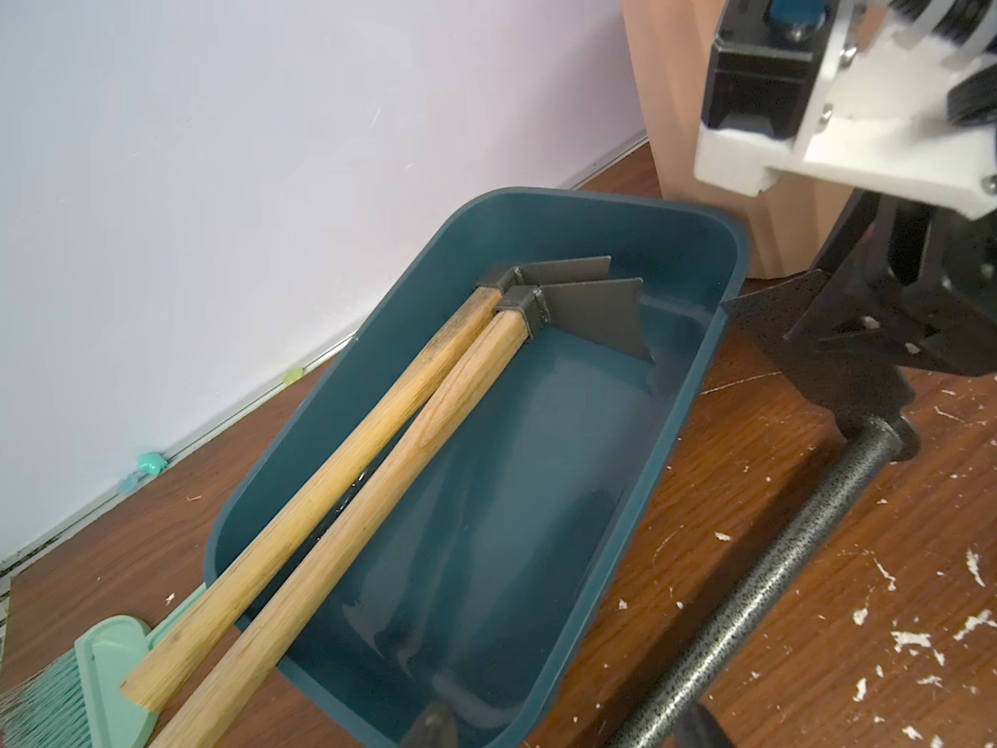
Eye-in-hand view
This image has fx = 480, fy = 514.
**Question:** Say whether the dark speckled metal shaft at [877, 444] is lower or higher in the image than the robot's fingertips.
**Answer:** Higher

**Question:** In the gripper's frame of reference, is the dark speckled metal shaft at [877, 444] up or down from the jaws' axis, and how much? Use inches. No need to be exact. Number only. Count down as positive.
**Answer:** +1

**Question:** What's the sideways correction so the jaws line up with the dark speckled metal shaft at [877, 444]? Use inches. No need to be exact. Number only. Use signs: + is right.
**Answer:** +7

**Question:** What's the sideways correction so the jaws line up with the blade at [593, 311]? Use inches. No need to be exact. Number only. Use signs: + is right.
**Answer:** +1

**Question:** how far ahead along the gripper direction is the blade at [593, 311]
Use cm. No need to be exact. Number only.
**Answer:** 30

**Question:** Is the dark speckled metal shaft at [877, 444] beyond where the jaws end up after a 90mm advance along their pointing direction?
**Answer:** Yes

